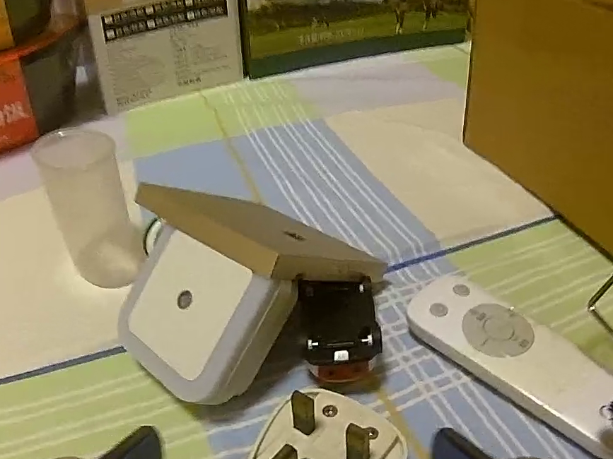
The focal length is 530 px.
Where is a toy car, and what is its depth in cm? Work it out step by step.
Position in the image: (339, 332)
Edges: (303, 333), (379, 326)
Size in pixels = √((379 - 303)² + (333 - 326)²) = 76 px
Real size ≈ 3.0 cm
Depth = focal length × real size / size in pixels = 530 × 3.0 / 76 = 20.9 cm
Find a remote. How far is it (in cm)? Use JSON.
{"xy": [515, 361], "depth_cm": 20.0}
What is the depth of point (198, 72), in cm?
43.2
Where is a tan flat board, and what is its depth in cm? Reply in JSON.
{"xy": [254, 236], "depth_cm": 20.0}
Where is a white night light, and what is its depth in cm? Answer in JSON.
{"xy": [197, 325], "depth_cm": 19.6}
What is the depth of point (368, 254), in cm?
25.1
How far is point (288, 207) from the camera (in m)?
0.30
